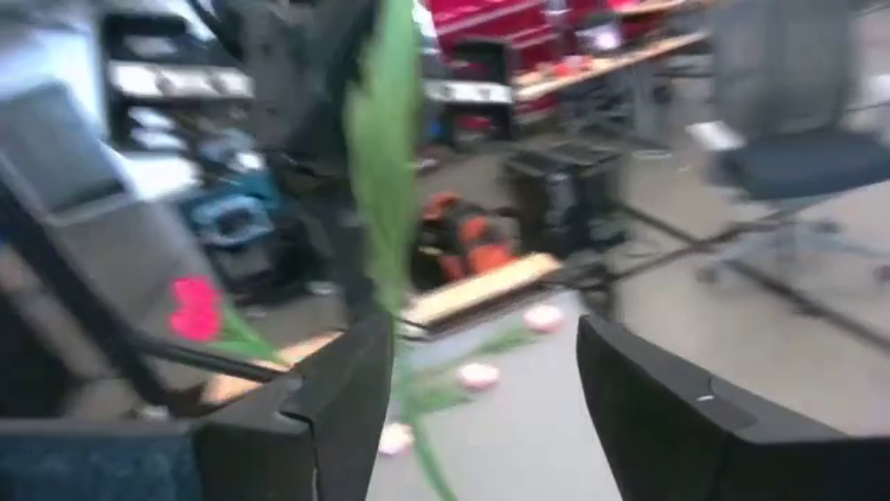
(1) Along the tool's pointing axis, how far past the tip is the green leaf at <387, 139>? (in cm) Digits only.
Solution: 5.4
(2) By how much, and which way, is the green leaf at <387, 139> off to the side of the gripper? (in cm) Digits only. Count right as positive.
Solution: -3.0
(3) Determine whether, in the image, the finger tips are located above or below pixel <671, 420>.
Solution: above
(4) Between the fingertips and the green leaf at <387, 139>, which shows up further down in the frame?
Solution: the fingertips
